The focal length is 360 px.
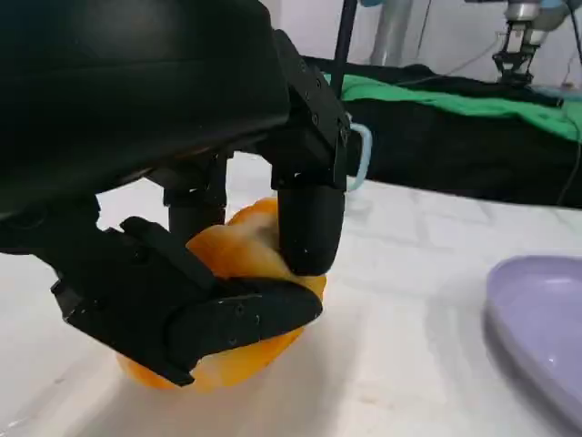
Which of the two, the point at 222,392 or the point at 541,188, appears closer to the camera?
the point at 222,392

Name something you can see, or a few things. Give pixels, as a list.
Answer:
- roll (243, 259)

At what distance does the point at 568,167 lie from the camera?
61.6cm

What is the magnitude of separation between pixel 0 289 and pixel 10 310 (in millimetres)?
25

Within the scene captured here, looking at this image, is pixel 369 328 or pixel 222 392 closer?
pixel 222 392

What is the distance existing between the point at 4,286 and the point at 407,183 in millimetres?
626

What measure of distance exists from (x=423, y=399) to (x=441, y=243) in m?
0.20

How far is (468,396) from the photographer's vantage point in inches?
7.06

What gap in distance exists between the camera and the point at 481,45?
176.7cm

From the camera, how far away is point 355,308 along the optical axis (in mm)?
237

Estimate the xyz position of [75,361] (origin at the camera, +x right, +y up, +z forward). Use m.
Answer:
(-0.108, -0.070, 0.173)

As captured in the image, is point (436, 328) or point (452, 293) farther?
point (452, 293)

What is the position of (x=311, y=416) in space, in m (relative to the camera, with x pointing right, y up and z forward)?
(0.007, -0.089, 0.161)

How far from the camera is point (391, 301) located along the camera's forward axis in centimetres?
24.7

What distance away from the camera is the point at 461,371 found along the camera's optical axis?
19.4 centimetres

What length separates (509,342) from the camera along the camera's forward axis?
0.619 feet

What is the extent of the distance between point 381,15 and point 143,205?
160.5 cm

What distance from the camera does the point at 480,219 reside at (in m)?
0.41
